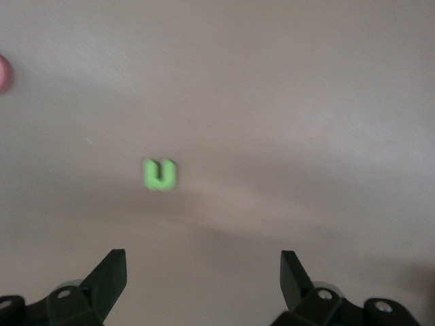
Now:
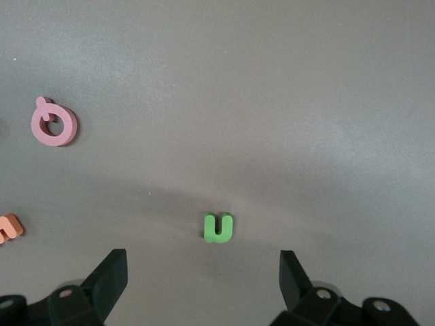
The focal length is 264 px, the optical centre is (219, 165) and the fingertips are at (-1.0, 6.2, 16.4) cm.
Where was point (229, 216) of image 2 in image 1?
[172, 163]
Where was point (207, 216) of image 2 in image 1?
[149, 162]
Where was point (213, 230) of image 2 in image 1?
[155, 176]
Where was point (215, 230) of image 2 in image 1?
[157, 176]
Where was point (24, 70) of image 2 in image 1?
out of view
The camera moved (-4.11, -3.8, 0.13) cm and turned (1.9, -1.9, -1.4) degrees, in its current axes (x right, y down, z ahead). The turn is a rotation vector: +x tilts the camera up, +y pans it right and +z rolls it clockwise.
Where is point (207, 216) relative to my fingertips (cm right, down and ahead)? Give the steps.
In image 1: (149, 162)
Lens distortion: small
With the camera's turn undone = (149, 162) rotated by (-1.9, 1.9, 1.4) degrees = (158, 169)
Shift in x = 158 - 207 = -49 px
Pixels from centre = 158 - 219 = -61 px
Depth = (focal length · move right - pixels from centre · move ahead) / shift = (264 · (-4.11) - (-61) · 0.13) / (-49) = (-1085.04 - (-7.93)) / (-49) = -1077.11 / (-49) = 22.0 cm
Right of the camera = (x - centre x) · depth / focal length = (207 - 219) · 22.0 / 264 = -1.0 cm
Down from the camera = (y - centre y) · depth / focal length = (216 - 165) · 22.0 / 264 = 4.2 cm
From the fingertips = (right, down, depth) - fingertips = (-1.0, 4.2, 22.0) - (-1.0, 6.2, 16.4) = (0.0, -2.0, 5.6) cm
If I closed now, would that point be between the fingertips? no
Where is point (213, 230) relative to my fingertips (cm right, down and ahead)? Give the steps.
In image 1: (155, 176)
Lens distortion: small
With the camera's turn undone = (155, 176) rotated by (-1.9, 1.9, 1.4) degrees = (164, 183)
Shift in x = 164 - 213 = -49 px
Pixels from centre = 164 - 219 = -55 px
Depth = (focal length · move right - pixels from centre · move ahead) / shift = (264 · (-4.11) - (-55) · 0.13) / (-49) = (-1085.04 - (-7.15)) / (-49) = -1077.89 / (-49) = 22.0 cm
Right of the camera = (x - centre x) · depth / focal length = (213 - 219) · 22.0 / 264 = -0.5 cm
Down from the camera = (y - centre y) · depth / focal length = (230 - 165) · 22.0 / 264 = 5.4 cm
From the fingertips = (right, down, depth) - fingertips = (-0.5, 5.4, 22.0) - (-1.0, 6.2, 16.4) = (0.5, -0.8, 5.6) cm
If I closed now, would that point be between the fingertips? no
